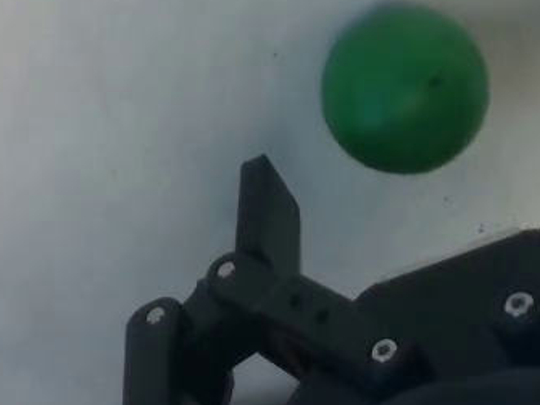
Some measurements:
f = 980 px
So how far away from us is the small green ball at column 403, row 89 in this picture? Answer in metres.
Depth: 0.238 metres.
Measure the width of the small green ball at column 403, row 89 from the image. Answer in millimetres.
It measures about 43 millimetres.
